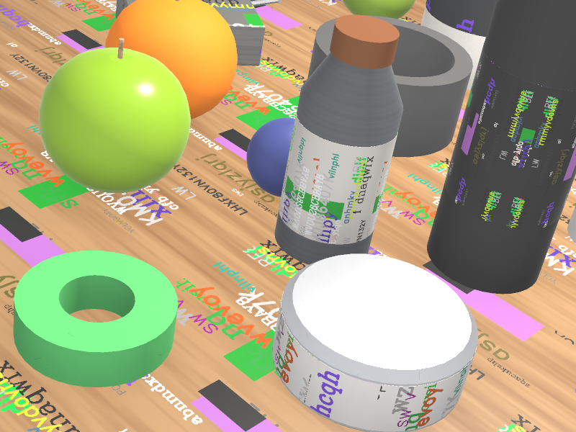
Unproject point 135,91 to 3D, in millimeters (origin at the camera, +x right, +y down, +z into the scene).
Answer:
(-74, -60, 503)

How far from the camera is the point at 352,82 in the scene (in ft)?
1.545

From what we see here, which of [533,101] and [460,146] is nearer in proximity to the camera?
[533,101]

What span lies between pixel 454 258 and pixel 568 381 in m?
0.084

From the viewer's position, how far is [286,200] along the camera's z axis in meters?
0.513

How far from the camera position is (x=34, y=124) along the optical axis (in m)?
0.589

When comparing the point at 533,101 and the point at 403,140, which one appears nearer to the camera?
the point at 533,101

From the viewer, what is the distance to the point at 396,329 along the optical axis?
0.430 metres

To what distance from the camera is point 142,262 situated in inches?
18.38

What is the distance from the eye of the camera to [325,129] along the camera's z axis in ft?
1.570

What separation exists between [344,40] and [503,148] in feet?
0.294

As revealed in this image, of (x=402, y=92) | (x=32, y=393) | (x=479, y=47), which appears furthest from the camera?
(x=479, y=47)

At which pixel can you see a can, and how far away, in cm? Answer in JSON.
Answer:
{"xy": [374, 343], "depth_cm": 42.0}

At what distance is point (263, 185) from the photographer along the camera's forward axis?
21.69 inches

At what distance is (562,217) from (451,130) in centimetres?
9.0

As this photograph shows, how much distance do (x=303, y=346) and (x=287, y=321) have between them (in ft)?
0.050

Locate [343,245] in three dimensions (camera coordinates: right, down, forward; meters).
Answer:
(0.027, 0.015, 0.512)

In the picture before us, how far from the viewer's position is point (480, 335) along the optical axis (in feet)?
1.617
